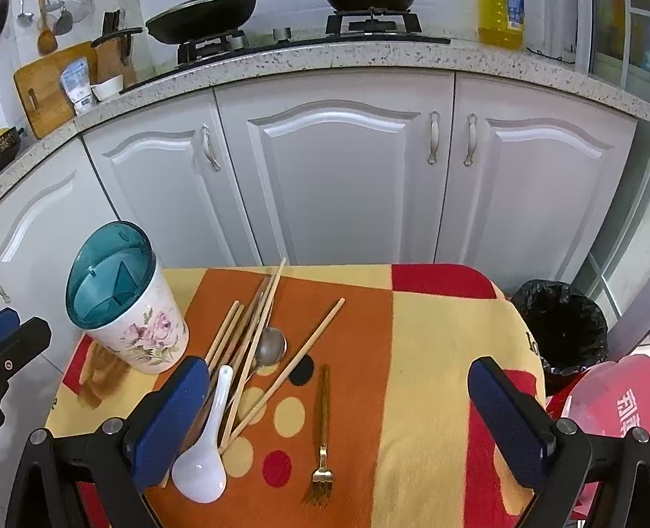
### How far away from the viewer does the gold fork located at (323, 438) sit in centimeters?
Approx. 24.8 cm

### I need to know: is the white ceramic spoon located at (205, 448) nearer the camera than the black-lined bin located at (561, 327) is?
Yep

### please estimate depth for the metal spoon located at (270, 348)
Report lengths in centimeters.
Approx. 31.0 cm

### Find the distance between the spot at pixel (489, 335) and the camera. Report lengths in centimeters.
Approx. 30.1 cm

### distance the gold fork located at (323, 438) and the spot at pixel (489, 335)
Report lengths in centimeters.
Approx. 20.6 cm

